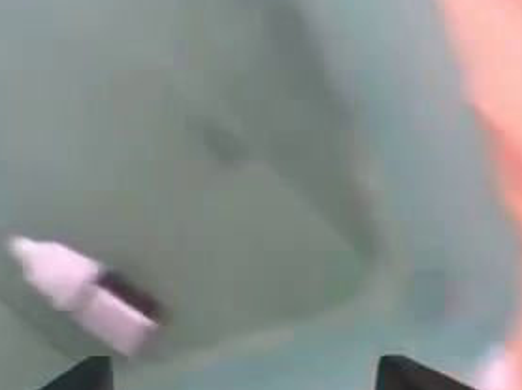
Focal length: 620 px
The longest visible dimension of the white cap at x=81, y=296 is 55 millimeters.
A grasp on the white cap at x=81, y=296 requires a jaw opening of about 20 millimeters.
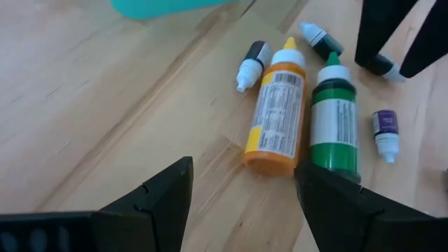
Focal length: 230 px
A grasp on the large orange bottle at x=276, y=115 requires a jaw opening of about 34 millimeters.
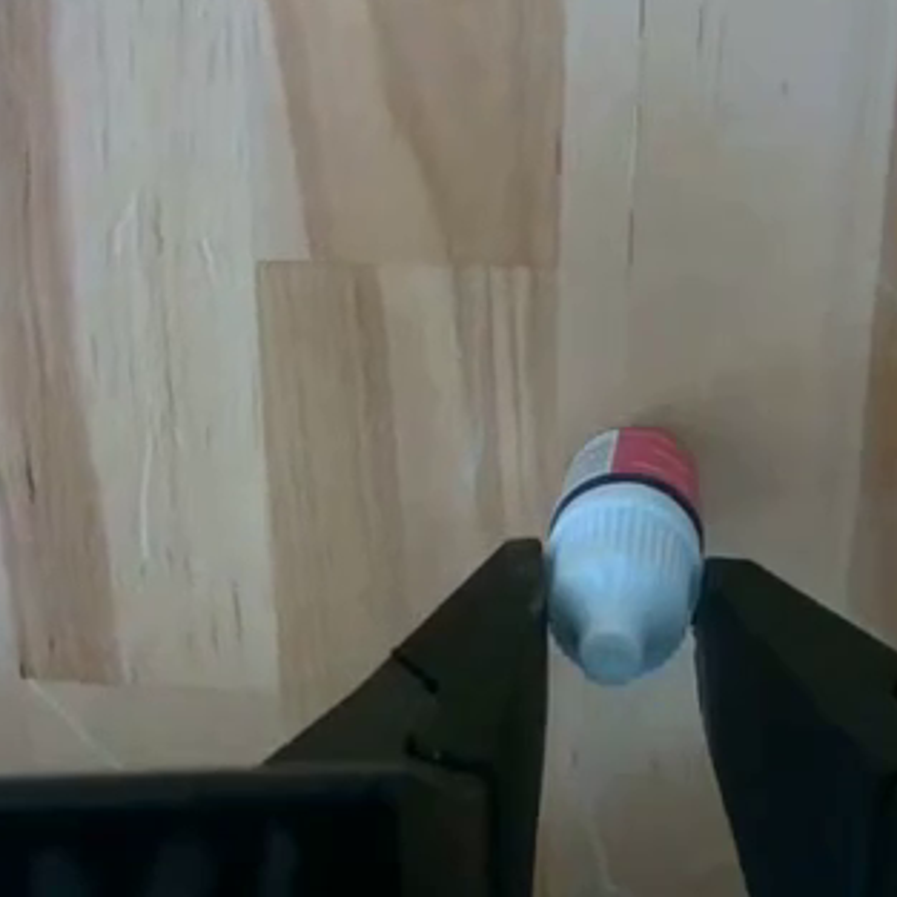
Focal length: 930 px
A grasp on the small bottle at x=620, y=554 requires a jaw opening of about 18 millimeters.
